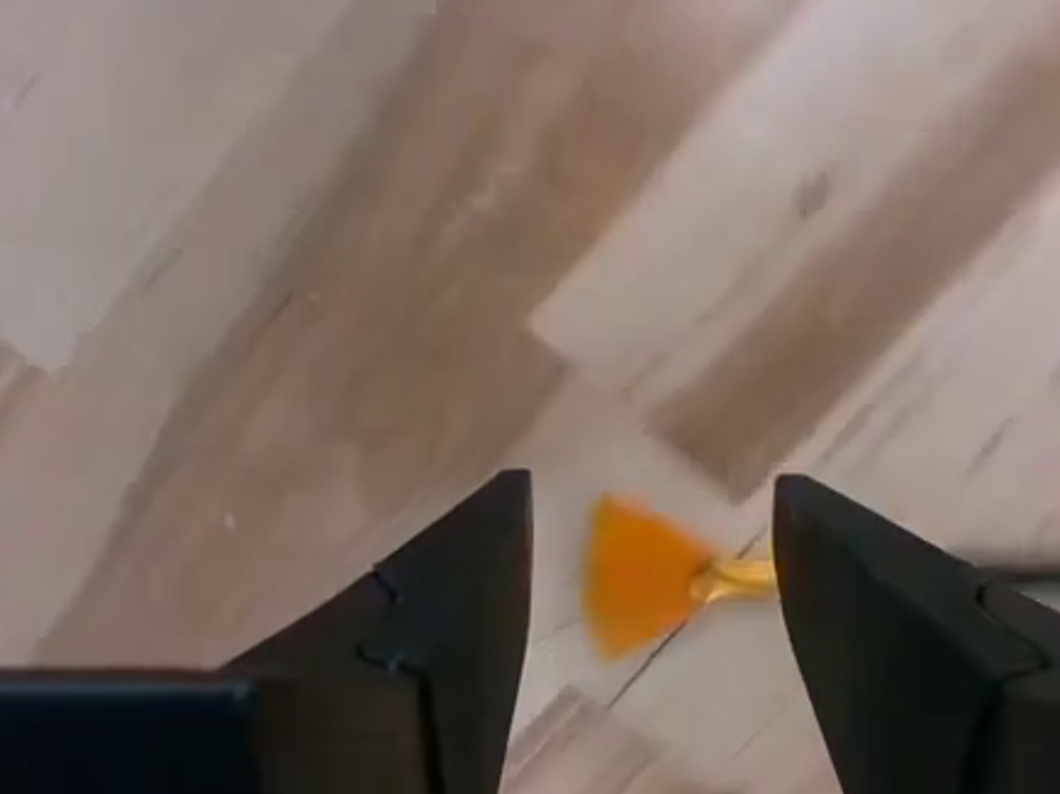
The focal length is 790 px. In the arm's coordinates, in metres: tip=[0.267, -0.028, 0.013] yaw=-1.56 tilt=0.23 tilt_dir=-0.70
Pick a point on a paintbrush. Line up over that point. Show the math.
Paintbrush: pixel (661, 573)
Where the gripper would land: (636, 499)
Offset right in the picture ≈ 0.004 m
Offset up in the picture ≈ -0.012 m
Picture right, in the arm's axes = (cos(yaw), sin(yaw)) = (cos(-1.56), sin(-1.56)) = (0.011, -1.000)
Picture up, in the arm's axes = (-sin(yaw), cos(yaw)) = (1.000, 0.011)
Move = offset right · picture right + offset up · picture up = 0.004 · (0.011, -1.000) + (-0.012) · (1.000, 0.011) = (-0.012, -0.004) m
Goal = tip + move = (0.267, -0.028) + (-0.012, -0.004) = (0.255, -0.032) m
Distance to move = √((-0.012)² + (-0.004)²) = 0.013 m
Already lined up (within 0.02 m)? 0.013 < 0.02, so yes
